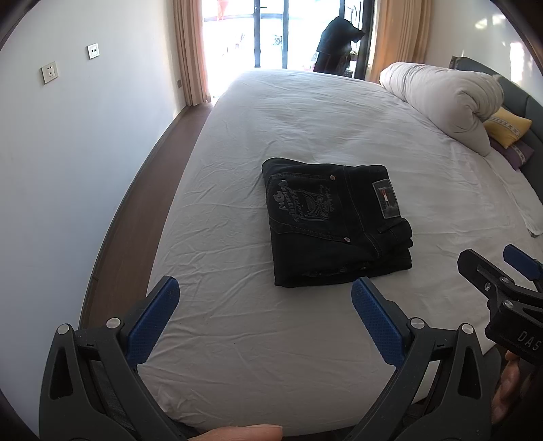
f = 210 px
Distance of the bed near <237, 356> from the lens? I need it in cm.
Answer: About 19.0 centimeters
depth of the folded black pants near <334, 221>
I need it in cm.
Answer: About 26.0 centimeters
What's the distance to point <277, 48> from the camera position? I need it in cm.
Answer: About 174.4 centimeters
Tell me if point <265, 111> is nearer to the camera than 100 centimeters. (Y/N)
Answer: Y
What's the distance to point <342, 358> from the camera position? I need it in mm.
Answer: About 191 millimeters
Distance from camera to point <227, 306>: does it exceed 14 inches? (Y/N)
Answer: N
